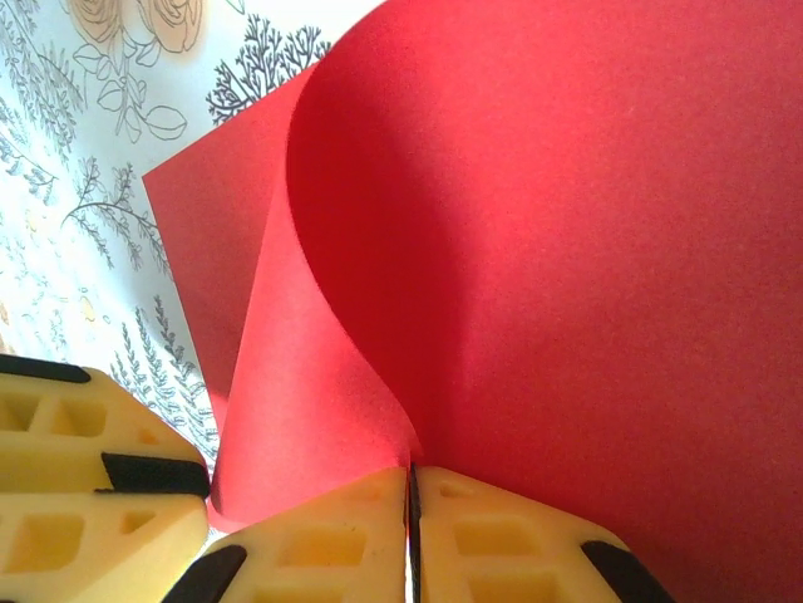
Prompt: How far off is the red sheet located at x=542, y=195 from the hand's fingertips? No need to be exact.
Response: About 6 cm straight-line.

